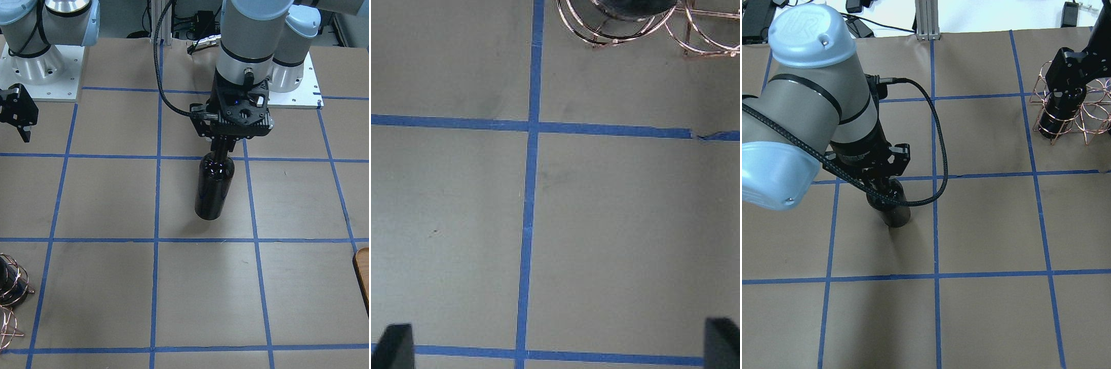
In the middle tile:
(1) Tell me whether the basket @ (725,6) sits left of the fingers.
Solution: no
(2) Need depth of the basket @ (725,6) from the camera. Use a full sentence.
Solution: From the lens, the basket @ (725,6) is about 0.444 metres away.
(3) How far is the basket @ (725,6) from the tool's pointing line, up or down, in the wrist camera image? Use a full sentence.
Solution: On the wrist cam picture, the basket @ (725,6) is away from where the fingers aim, vertically, by 0.171 metres up.
